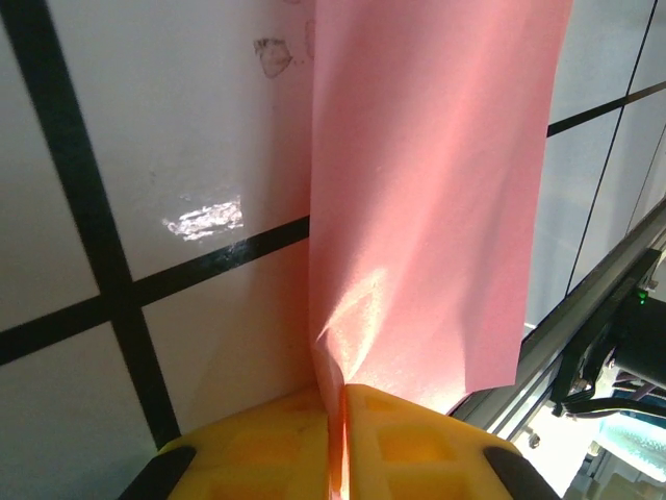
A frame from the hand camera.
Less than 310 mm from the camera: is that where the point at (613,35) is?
yes
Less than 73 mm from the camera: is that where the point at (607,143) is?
no
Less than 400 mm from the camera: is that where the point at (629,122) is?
yes
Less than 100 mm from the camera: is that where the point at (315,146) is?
yes
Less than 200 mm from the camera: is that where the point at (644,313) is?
no
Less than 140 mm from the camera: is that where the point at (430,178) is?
yes
